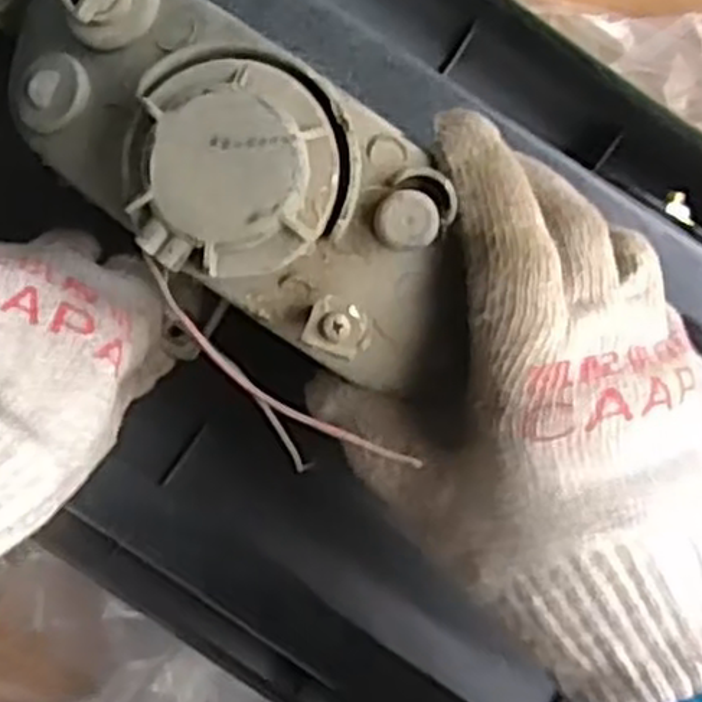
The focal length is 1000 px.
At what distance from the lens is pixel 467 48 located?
39.6 cm

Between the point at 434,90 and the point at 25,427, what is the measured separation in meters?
0.177

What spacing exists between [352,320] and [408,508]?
0.061 meters

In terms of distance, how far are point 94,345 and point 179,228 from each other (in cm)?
5.9

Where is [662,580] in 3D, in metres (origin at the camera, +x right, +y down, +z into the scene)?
(0.079, 0.058, 0.275)

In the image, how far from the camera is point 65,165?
290 mm

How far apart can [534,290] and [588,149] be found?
155 mm

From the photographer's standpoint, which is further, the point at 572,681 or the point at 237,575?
the point at 237,575

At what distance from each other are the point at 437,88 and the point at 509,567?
162 millimetres

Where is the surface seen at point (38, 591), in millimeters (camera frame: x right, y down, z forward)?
(-117, 89, 373)

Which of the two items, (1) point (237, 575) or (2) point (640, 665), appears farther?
(1) point (237, 575)

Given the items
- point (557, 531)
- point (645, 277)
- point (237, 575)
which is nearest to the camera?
point (557, 531)

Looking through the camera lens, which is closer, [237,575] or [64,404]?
[64,404]

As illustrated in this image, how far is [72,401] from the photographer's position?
29.4 cm

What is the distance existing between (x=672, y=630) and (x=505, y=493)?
0.053 metres

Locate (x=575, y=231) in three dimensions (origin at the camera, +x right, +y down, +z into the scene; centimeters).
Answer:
(6.3, -3.4, 28.9)

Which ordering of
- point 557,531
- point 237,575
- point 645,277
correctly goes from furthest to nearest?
1. point 237,575
2. point 645,277
3. point 557,531

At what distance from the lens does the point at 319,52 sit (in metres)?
0.337

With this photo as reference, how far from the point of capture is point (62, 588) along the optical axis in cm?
38.0

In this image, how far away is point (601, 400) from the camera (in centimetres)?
27.0

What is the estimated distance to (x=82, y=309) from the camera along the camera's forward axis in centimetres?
29.6

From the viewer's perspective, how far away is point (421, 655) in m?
0.407

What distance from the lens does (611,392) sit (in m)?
0.271
